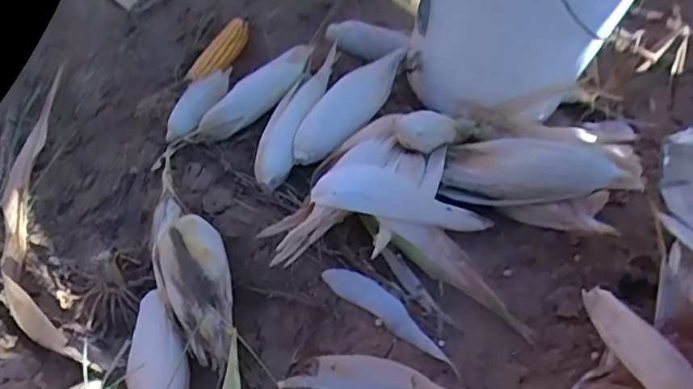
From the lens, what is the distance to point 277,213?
2.254 ft

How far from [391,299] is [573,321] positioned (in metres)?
0.202

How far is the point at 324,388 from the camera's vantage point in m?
0.591

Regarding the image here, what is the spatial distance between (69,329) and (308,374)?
286 mm

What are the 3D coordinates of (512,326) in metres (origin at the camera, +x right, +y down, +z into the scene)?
(0.179, 0.143, 0.623)

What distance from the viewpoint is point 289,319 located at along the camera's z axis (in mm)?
644

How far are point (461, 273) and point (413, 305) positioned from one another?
0.062m

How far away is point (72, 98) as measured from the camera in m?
0.833

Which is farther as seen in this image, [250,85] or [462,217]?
[250,85]

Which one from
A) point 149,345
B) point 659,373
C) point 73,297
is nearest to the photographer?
point 659,373

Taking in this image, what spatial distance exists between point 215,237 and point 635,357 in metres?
0.448

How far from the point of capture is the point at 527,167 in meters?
0.647

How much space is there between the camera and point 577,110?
40.75 inches

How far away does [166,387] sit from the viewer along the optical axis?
583mm

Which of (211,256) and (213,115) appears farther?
(213,115)

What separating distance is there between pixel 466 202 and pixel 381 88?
6.98 inches

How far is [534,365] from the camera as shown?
1.990 ft

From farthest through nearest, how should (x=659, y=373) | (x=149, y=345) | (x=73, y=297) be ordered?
1. (x=73, y=297)
2. (x=149, y=345)
3. (x=659, y=373)

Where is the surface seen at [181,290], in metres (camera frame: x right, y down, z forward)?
(-0.173, 0.100, 0.604)

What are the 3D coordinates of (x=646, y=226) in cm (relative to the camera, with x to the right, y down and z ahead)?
(41.0, 4.4, 78.9)

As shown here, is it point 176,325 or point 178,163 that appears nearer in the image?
point 176,325

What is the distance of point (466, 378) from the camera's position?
592 millimetres

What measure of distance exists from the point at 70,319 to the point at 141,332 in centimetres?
11.2
